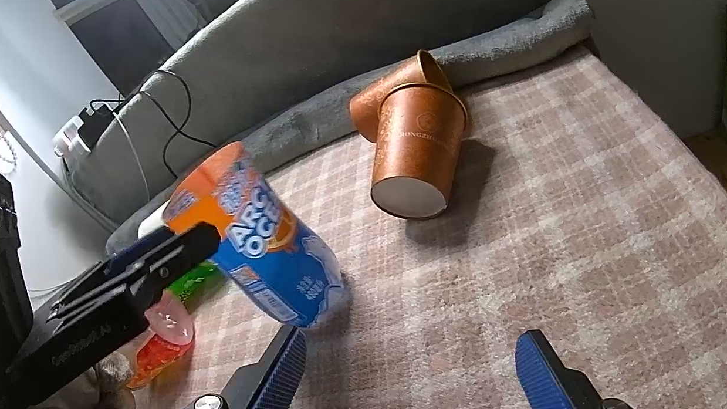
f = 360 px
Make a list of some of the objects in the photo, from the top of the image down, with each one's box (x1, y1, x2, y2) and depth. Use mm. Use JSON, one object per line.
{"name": "brown paper cup", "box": [349, 50, 452, 143], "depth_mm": 313}
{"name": "brown paper cup", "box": [371, 83, 467, 218], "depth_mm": 240}

